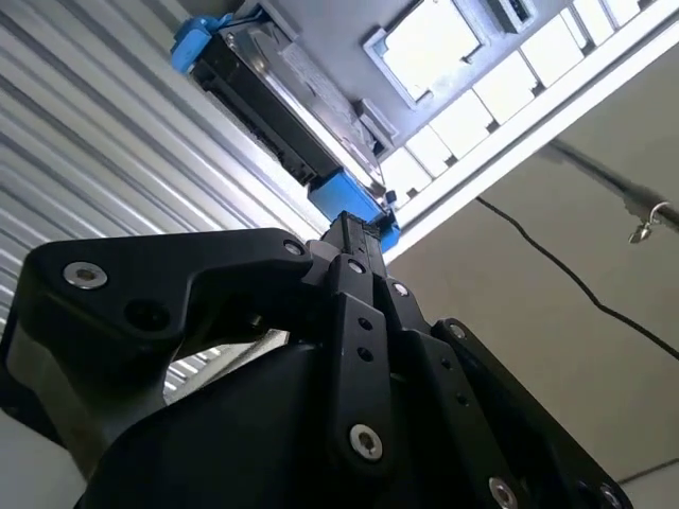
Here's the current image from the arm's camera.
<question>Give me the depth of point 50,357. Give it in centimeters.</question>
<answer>about 6.9cm</answer>
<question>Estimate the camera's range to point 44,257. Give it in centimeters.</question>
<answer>about 7.0cm</answer>
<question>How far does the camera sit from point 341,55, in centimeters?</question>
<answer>about 28.8cm</answer>
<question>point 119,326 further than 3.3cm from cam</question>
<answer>yep</answer>
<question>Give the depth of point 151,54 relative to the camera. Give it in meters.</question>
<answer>about 0.296m</answer>
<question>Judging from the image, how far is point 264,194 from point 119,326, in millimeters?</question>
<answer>about 296mm</answer>
